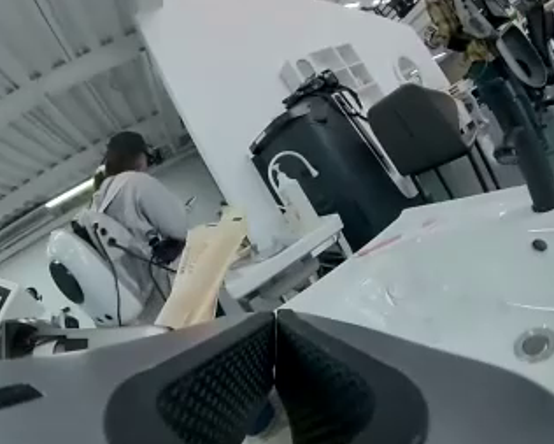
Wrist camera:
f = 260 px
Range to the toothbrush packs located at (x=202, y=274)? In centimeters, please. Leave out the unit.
20.9
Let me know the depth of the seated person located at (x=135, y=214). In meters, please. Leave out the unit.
0.924
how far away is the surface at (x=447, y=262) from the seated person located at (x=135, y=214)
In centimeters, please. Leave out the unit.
96.6
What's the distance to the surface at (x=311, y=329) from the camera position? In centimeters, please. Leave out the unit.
9.6
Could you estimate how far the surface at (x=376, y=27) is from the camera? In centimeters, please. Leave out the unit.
305.9
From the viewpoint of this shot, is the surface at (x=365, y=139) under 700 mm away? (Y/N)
N
